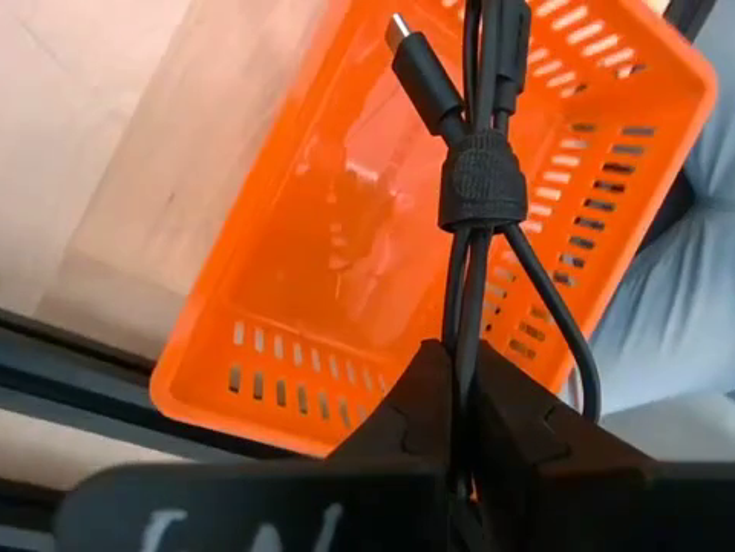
the surface at <54, 94> observed depth = 0.15 m
Euclidean the surface at <375, 296>–the surface at <144, 313> = 0.08 m
the surface at <375, 296> vs the surface at <538, 351> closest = The surface at <538, 351>
